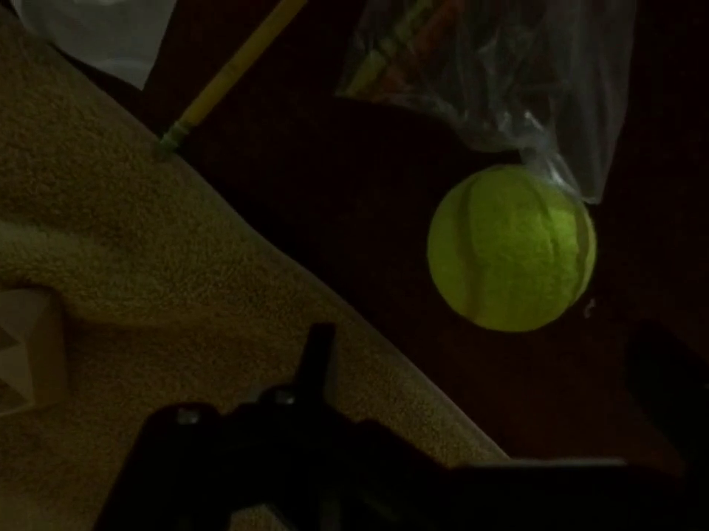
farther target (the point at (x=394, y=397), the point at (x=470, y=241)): The point at (x=394, y=397)
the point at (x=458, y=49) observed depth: 17.8 centimeters
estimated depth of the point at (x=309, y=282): 23.4 centimeters
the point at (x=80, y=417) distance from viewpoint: 25.9 centimeters
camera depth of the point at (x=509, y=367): 26.8 centimeters
